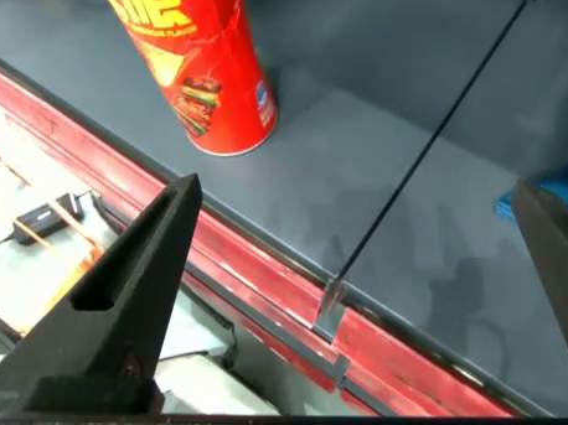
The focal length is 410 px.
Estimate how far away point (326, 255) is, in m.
0.25
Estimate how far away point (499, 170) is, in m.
0.27
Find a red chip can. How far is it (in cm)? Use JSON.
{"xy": [181, 15], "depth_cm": 17.9}
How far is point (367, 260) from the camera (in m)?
0.24
